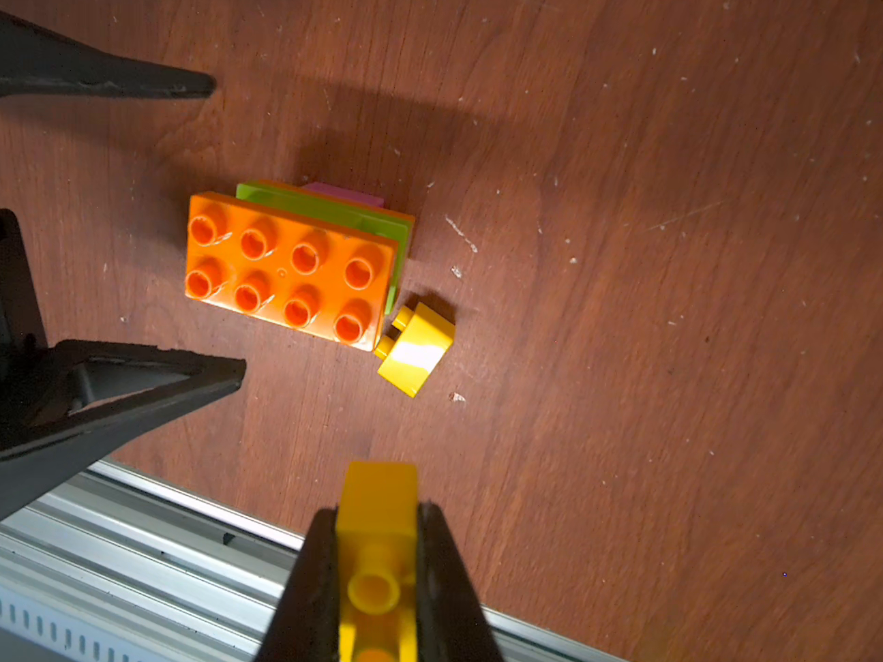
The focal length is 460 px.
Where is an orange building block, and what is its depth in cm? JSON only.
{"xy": [298, 272], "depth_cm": 14.7}
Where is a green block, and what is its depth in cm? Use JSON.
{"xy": [398, 223], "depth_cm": 16.7}
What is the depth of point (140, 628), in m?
0.29
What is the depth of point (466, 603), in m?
0.06
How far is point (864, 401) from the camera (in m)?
0.17
